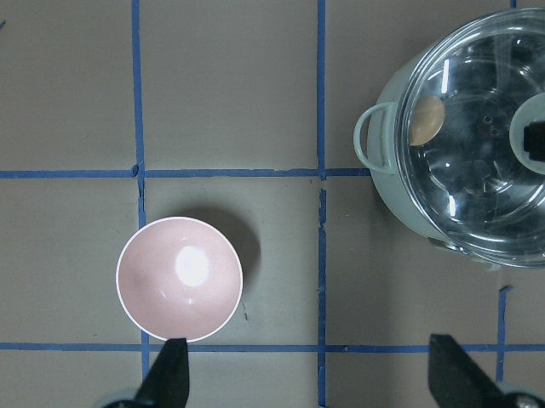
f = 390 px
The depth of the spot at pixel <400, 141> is 385 mm.
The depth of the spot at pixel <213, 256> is 517 mm.
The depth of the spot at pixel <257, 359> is 538 mm.
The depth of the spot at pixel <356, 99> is 509 mm.
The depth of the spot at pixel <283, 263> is 527 mm.
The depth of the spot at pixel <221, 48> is 509 mm.
